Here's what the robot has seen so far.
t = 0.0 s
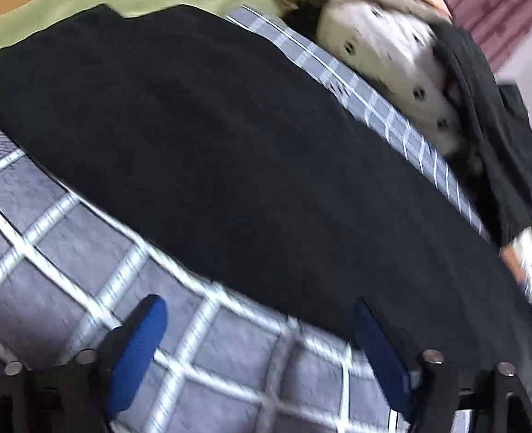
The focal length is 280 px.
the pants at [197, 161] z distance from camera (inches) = 5.8
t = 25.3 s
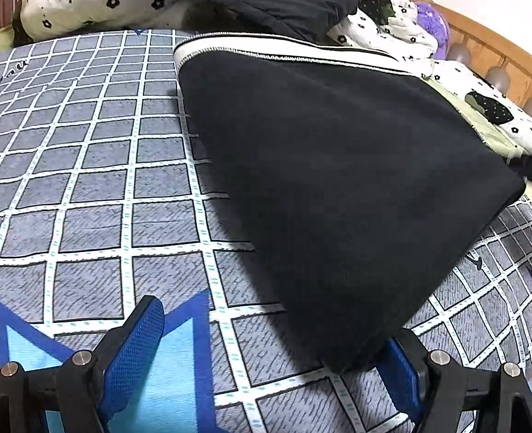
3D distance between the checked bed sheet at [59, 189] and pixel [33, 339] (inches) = 4.0
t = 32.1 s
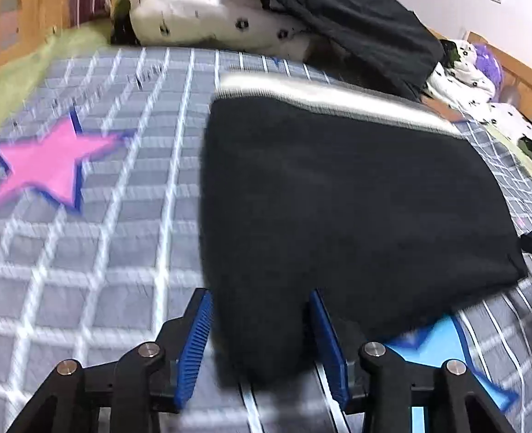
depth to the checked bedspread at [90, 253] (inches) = 6.0
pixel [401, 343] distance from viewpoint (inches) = 5.7
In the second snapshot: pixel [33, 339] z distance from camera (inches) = 3.3
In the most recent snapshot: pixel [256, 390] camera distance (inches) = 4.5
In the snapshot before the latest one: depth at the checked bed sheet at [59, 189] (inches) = 5.8
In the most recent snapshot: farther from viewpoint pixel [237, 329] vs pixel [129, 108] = pixel [129, 108]
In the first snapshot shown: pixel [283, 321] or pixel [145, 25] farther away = pixel [145, 25]
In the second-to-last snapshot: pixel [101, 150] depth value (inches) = 7.1
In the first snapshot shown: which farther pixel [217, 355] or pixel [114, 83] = pixel [114, 83]
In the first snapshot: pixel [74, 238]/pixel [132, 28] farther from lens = pixel [132, 28]
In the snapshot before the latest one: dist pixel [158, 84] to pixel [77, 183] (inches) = 6.8
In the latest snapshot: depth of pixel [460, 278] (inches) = 6.0
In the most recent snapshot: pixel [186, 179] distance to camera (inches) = 8.6
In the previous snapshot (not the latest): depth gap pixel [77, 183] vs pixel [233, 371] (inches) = 2.0
